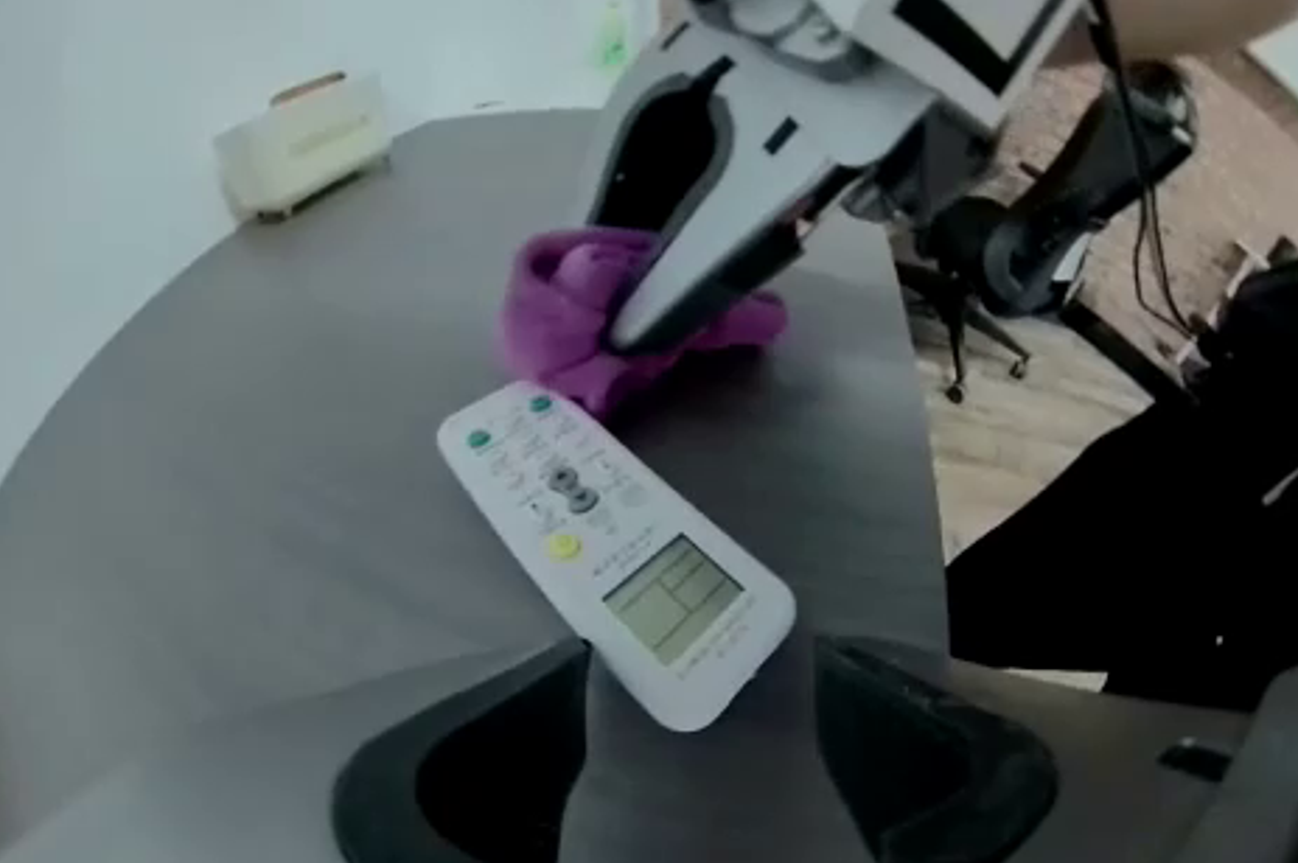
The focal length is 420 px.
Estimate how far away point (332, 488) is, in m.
0.146
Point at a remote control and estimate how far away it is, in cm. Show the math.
Location: (615, 547)
Opposite edges: (550, 604), (660, 477)
Apparent span = sqrt((660 - 550)^2 + (604 - 477)^2) = 168 px
True span ≈ 4.9 cm
Depth = focal length * true span / apparent span = 420 * 4.9 / 168 = 12.2 cm
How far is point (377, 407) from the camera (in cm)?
17.4
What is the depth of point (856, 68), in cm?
7.3
